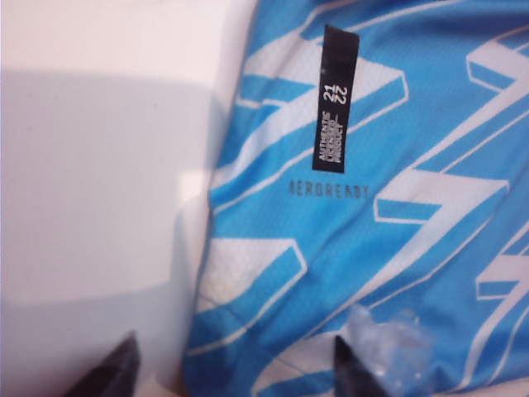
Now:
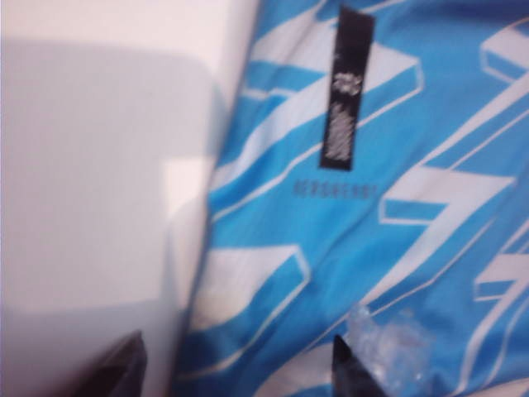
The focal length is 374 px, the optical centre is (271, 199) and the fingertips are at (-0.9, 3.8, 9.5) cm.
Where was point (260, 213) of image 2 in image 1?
[258, 208]
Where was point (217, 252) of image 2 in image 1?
[219, 241]
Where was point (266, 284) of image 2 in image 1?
[265, 271]
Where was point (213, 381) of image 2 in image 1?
[219, 356]
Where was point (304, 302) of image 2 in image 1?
[303, 290]
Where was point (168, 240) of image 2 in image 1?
[176, 228]
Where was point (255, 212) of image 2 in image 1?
[253, 207]
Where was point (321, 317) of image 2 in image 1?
[321, 305]
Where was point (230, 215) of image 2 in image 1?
[229, 209]
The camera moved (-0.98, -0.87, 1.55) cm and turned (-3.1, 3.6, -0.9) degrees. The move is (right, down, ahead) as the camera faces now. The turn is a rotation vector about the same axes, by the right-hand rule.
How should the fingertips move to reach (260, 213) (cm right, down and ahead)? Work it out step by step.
Match in image 1: (258, 208)
Lens distortion: small
With the camera's turn undone = (258, 208) rotated by (3.1, -3.6, 0.9) degrees = (234, 187)
Shift in x = 234 - 260 = -26 px
Pixels from centre = 234 - 271 = -37 px
Depth = (focal length * move right - pixels from centre * move ahead) / shift = (374 * (-0.98) - (-37) * 1.55) / (-26) = (-366.52 - (-57.35)) / (-26) = -309.17 / (-26) = 11.9 cm
Right of the camera = (x - centre x) * depth / focal length = (260 - 271) * 11.9 / 374 = -0.4 cm
Down from the camera = (y - centre y) * depth / focal length = (213 - 199) * 11.9 / 374 = 0.4 cm
Offset = (right, down, depth) - fingertips = (-0.4, 0.4, 11.9) - (-0.9, 3.8, 9.5) = (0.5, -3.4, 2.4) cm
Between the fingers? no
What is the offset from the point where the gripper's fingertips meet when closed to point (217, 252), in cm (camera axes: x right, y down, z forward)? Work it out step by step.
Match in image 1: (219, 241)
Lens distortion: small
With the camera's turn undone = (219, 241) rotated by (3.1, -3.6, 0.9) degrees = (195, 220)
Shift in y = 220 - 252 = -32 px
Pixels from centre = 220 - 199 = 21 px
Depth = (focal length * move down - pixels from centre * move ahead) / shift = (374 * (-0.87) - 21 * 1.55) / (-32) = (-325.38 - 32.55) / (-32) = -357.93 / (-32) = 11.2 cm
Right of the camera = (x - centre x) * depth / focal length = (217 - 271) * 11.2 / 374 = -1.6 cm
Down from the camera = (y - centre y) * depth / focal length = (252 - 199) * 11.2 / 374 = 1.6 cm
Offset = (right, down, depth) - fingertips = (-1.6, 1.6, 11.2) - (-0.9, 3.8, 9.5) = (-0.7, -2.2, 1.7) cm
Between the fingers? no
